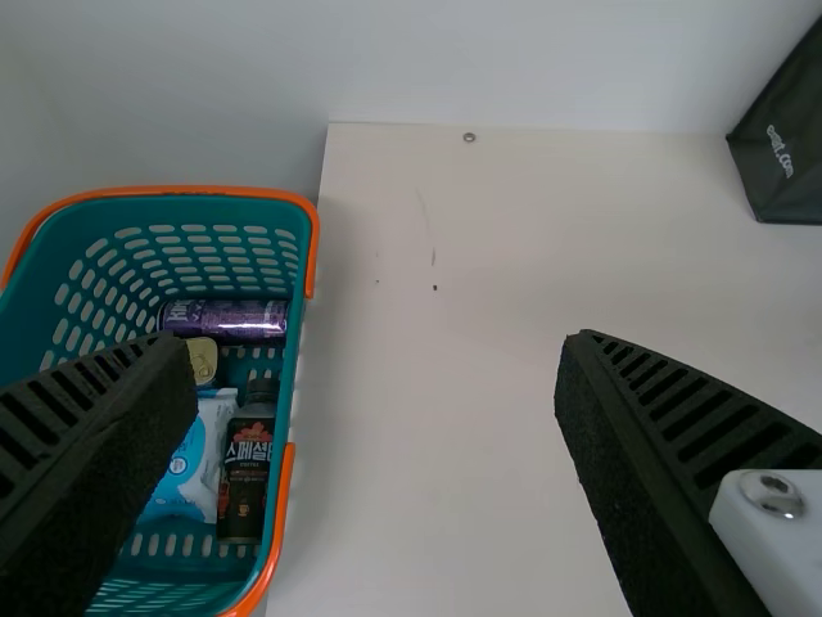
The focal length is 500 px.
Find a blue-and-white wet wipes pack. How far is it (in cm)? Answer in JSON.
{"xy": [194, 469], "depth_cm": 50.2}
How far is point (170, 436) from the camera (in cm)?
10.4
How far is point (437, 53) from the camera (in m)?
0.53
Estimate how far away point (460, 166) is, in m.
0.58
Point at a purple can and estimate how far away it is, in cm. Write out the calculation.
Location: (226, 319)
Edge pixels: (223, 300), (223, 338)
Size in the image = 338 − 300 = 38 px
Actual size ≈ 4.5 cm
Depth = focal length × actual size ÷ size in the image = 500 × 4.5 ÷ 38 = 59.2 cm
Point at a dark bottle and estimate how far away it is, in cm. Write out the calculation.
Location: (247, 469)
Edge pixels: (237, 544), (255, 378)
Size in the image = √((255 − 237)² + (544 − 378)²) = 167 px
Actual size ≈ 16.7 cm
Depth = focal length × actual size ÷ size in the image = 500 × 16.7 ÷ 167 = 50.0 cm
